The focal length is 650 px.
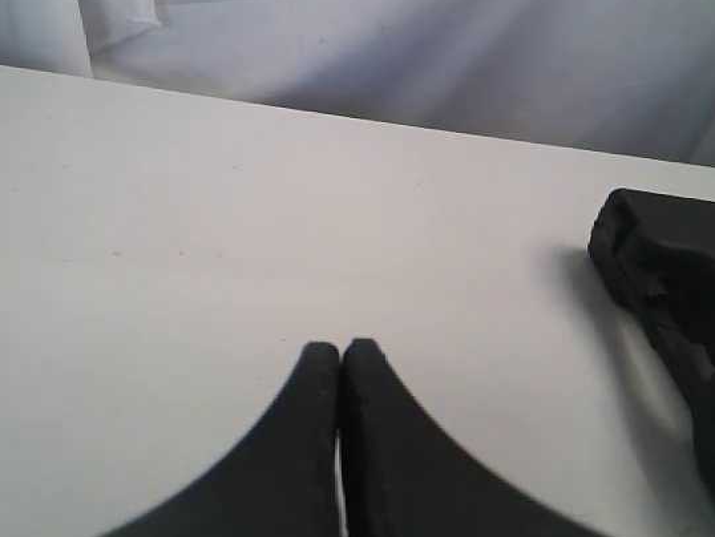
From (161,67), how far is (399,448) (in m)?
0.86

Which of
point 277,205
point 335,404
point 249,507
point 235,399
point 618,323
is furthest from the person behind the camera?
point 277,205

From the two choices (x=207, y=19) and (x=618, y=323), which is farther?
(x=207, y=19)

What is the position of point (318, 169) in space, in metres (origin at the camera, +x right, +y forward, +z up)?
(-0.035, 0.577, 0.088)

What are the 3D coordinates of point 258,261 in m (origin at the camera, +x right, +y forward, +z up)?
(-0.069, 0.454, 0.005)

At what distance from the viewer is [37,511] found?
0.941 ft

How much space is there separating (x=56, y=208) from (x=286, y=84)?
1.400 ft

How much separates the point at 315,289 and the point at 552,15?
55.6 cm

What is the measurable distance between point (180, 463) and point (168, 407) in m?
0.04

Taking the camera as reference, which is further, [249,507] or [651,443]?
[651,443]

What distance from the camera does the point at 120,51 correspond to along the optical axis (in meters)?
0.84

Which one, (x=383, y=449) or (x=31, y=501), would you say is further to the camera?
(x=31, y=501)

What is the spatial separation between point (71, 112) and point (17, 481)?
16.15 inches

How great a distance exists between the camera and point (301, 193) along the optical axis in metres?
0.54

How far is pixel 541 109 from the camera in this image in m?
0.87

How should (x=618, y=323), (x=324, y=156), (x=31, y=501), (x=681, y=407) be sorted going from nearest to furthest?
(x=31, y=501) → (x=681, y=407) → (x=618, y=323) → (x=324, y=156)

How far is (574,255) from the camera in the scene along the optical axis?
514 mm

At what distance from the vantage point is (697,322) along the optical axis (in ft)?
1.38

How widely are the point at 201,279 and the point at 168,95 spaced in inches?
12.51

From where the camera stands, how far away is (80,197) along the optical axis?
1.608ft

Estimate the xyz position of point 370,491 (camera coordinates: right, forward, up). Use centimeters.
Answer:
(0.1, 7.2, -2.4)

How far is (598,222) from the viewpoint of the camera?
1.625 ft

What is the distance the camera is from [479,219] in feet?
1.77
